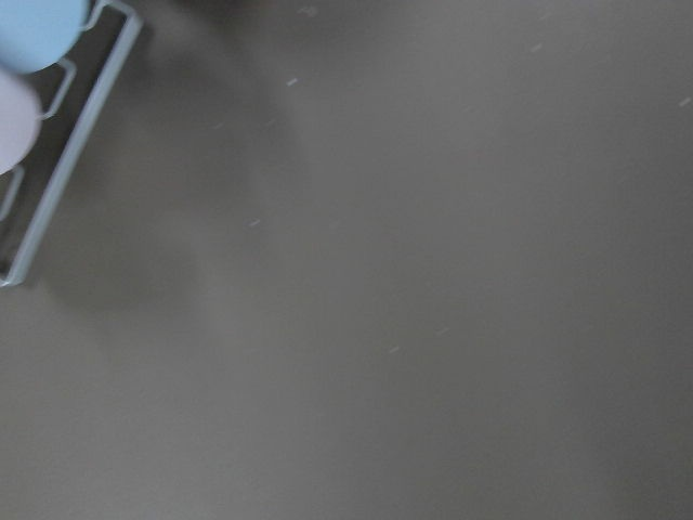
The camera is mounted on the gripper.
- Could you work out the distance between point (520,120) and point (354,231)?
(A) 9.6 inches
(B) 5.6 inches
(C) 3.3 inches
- B
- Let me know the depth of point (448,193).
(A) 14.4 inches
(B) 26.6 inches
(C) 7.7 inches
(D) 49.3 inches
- A
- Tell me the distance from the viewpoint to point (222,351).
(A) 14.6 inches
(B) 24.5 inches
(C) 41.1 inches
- A
